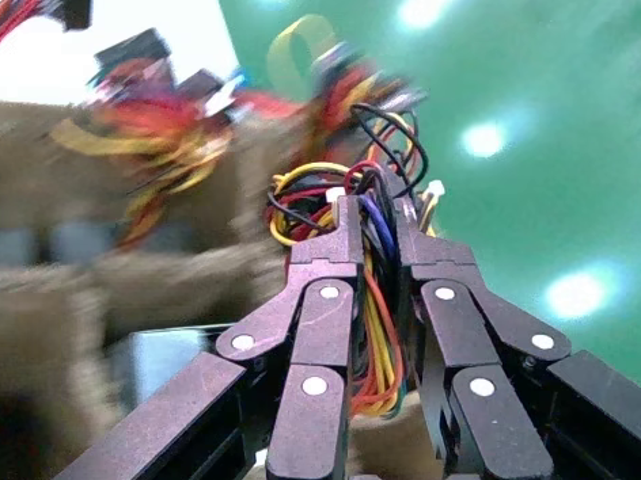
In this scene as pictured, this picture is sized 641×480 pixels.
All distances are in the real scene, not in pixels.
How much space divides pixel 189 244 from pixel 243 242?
0.193ft

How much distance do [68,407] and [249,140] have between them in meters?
0.172

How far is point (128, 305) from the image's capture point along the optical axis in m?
0.301

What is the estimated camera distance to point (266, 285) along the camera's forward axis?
323 mm

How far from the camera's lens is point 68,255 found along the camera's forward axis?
36.1 centimetres

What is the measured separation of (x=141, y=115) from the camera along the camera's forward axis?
278 millimetres

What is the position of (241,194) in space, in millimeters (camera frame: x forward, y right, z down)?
(346, -46, -27)

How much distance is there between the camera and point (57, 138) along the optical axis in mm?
299

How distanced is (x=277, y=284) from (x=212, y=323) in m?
0.049

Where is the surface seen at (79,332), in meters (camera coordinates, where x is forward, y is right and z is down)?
(0.273, -0.109, 0.042)

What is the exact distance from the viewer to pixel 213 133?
32.0 centimetres

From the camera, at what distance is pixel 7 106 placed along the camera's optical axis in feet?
0.920

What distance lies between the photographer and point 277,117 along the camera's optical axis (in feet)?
1.242

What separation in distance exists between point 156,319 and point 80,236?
0.284ft

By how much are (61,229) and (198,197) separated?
0.084 m

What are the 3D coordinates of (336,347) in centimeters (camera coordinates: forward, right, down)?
(9.9, 0.3, 1.8)

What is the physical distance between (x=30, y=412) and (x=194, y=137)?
177mm

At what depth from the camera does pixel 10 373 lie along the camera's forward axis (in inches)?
12.23
